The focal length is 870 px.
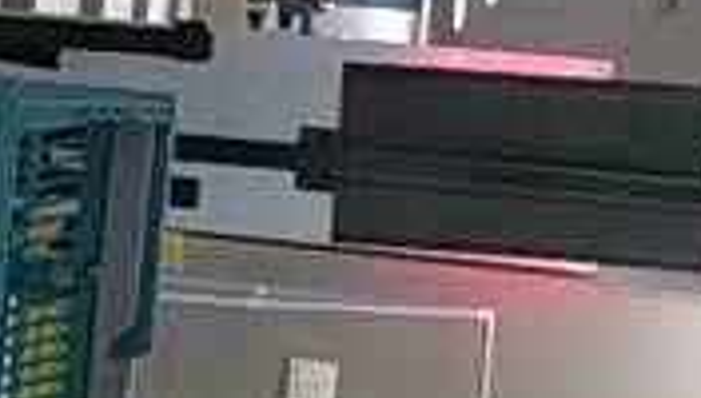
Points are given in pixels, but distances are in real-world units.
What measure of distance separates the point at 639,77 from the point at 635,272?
203.2 centimetres

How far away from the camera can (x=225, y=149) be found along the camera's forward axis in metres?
1.505

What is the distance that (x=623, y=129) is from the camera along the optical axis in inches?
62.18

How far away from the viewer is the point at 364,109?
1.557 metres

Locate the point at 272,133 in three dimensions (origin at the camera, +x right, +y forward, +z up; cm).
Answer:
(-21.5, 233.5, 18.2)

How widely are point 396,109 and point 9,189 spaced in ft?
4.273

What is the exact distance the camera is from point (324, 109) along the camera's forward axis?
92.29 inches

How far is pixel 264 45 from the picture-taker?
7.705 ft

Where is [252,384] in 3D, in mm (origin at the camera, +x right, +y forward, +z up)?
(-263, 2318, -480)

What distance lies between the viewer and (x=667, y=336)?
233.1 cm

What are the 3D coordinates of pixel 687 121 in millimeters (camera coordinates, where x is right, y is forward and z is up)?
(597, 1601, 144)

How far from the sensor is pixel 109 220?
1.849 ft

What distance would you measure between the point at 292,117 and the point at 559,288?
822 millimetres

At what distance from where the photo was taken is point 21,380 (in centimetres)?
59.0

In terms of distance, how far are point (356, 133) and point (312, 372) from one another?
3.214ft

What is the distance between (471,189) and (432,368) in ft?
3.001

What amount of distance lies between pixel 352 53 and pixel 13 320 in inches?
72.55

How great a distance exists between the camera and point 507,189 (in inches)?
60.25
